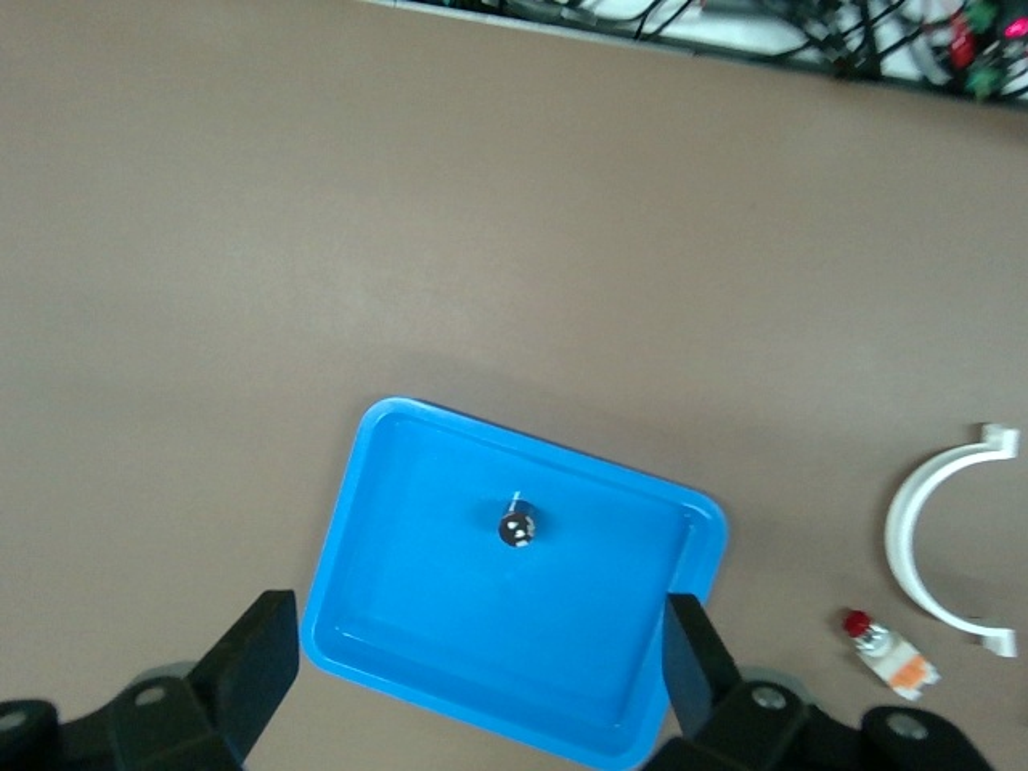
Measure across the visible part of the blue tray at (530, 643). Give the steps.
Actual span ≈ 26.2 cm
Edge pixels: (464, 720), (555, 447)
Span in pixels = √((555 - 464)² + (720 - 447)²) = 288 px
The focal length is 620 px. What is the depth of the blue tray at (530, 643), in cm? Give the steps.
Distance from the camera = focal length × actual span / span in pixels = 620 × 26.2 / 288 = 56.4 cm
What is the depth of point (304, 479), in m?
0.581
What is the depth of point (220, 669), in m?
0.116
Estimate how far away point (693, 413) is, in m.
0.555
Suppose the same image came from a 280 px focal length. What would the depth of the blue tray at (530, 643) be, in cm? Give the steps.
Distance from the camera = focal length × actual span / span in pixels = 280 × 26.2 / 288 = 25.5 cm
